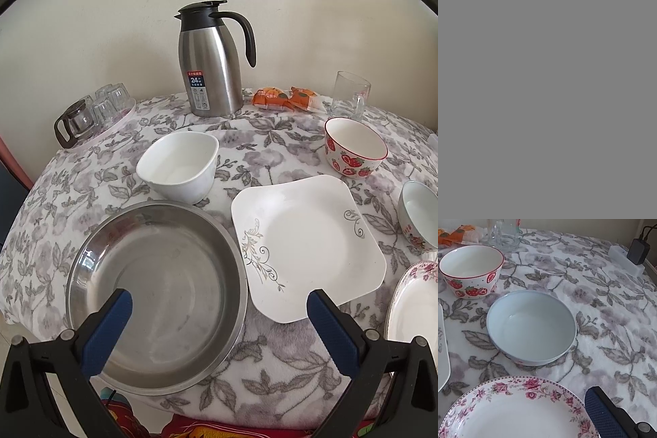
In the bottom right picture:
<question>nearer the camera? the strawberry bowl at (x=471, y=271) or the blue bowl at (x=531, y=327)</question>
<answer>the blue bowl</answer>
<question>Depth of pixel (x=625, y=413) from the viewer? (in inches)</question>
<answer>3.2 inches</answer>
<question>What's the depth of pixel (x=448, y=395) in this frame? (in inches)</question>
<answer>7.9 inches</answer>
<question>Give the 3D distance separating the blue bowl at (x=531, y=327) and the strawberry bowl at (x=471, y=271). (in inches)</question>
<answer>7.6 inches</answer>
